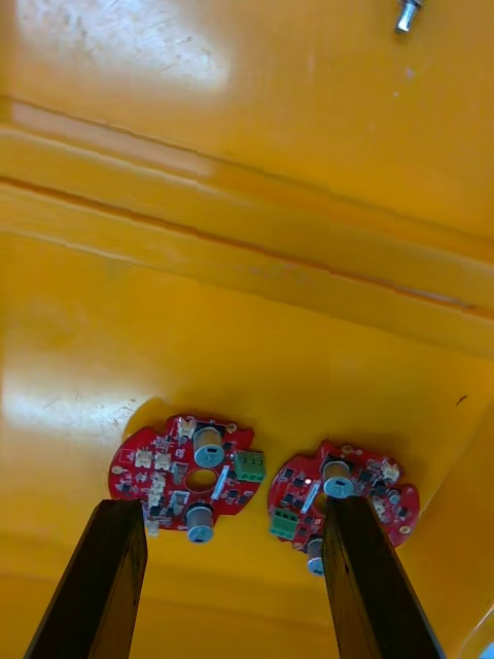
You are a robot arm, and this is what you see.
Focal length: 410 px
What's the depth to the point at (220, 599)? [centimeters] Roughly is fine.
30

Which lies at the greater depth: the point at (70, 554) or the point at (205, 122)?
point at (70, 554)

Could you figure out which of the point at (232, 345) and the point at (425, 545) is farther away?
point at (425, 545)

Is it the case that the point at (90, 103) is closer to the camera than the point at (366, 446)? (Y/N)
Y

